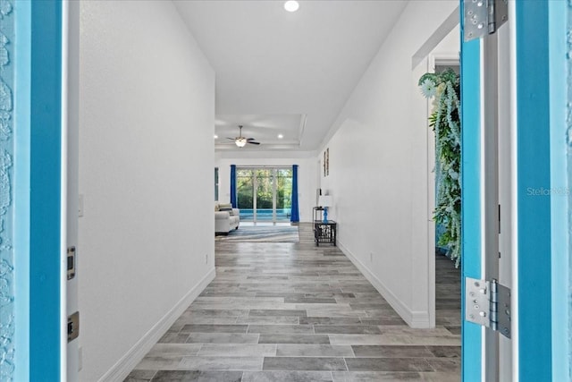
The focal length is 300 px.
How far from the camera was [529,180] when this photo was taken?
21.1 inches

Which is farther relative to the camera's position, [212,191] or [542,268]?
[212,191]

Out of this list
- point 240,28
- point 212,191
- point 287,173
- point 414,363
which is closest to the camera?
point 414,363

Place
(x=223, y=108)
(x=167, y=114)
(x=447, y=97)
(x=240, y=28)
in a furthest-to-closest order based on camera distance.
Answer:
1. (x=223, y=108)
2. (x=240, y=28)
3. (x=167, y=114)
4. (x=447, y=97)

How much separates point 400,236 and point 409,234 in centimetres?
20

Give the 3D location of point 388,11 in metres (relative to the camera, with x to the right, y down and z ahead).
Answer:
(0.91, -1.59, 2.67)

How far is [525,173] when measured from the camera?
54cm

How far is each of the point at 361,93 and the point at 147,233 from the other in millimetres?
3328

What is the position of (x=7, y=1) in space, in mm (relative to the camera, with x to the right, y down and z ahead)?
(-468, -318, 507)

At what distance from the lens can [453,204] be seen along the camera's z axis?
1.46 metres

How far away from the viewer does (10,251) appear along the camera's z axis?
1.69ft

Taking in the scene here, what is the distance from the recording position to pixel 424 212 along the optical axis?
8.35ft

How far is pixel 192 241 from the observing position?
307 centimetres

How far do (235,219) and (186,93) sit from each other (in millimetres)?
6635

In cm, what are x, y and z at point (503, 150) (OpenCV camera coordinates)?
(43, -8, 59)

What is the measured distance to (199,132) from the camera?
334 cm

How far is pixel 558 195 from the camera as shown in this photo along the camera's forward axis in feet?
1.65

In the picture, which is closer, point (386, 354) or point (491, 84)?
point (491, 84)

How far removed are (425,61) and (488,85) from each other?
2217 millimetres

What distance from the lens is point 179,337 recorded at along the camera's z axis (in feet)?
7.63

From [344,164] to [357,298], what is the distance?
9.42 feet

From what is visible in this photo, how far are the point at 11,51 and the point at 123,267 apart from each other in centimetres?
158

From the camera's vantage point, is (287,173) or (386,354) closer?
(386,354)
